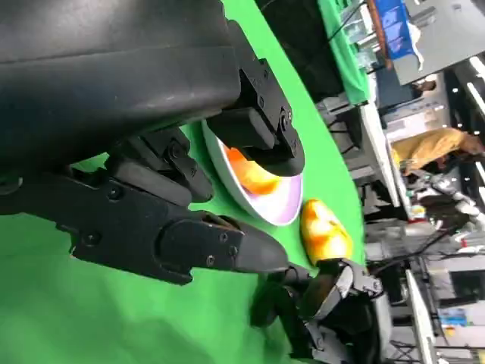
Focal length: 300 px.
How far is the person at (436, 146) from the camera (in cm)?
291.7
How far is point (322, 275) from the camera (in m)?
0.229
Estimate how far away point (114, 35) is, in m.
0.060
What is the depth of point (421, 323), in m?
1.414
